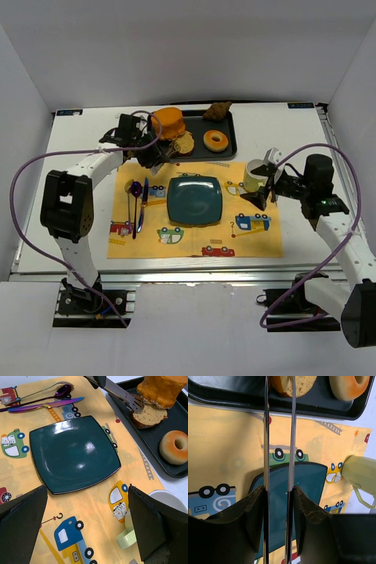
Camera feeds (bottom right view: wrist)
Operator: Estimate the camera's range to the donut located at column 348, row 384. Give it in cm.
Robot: 24.8 cm.
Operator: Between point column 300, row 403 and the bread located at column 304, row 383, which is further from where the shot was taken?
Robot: Point column 300, row 403.
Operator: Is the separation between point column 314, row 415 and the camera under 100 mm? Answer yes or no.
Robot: No.
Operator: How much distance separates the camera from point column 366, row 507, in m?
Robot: 0.641 m.
